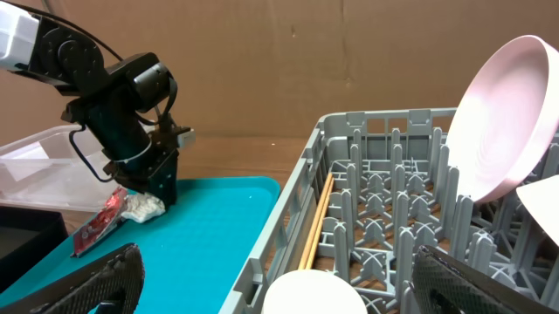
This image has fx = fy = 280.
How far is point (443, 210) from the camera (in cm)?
31.6
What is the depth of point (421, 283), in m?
0.090
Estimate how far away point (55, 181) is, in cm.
50.1
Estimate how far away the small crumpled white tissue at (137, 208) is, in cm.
44.7
